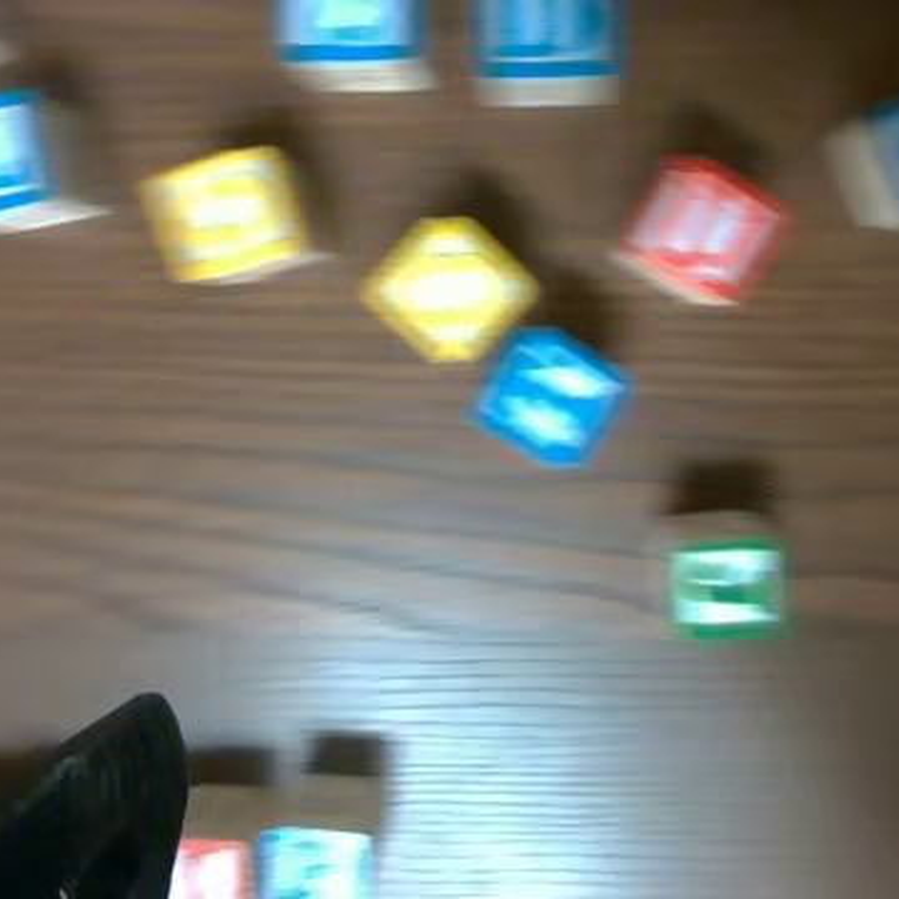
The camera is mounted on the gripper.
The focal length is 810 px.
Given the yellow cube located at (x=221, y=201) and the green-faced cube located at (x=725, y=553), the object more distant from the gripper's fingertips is the yellow cube.
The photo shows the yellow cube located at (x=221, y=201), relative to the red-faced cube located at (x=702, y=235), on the left.
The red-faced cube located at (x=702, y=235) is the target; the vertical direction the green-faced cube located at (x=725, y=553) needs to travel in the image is up.
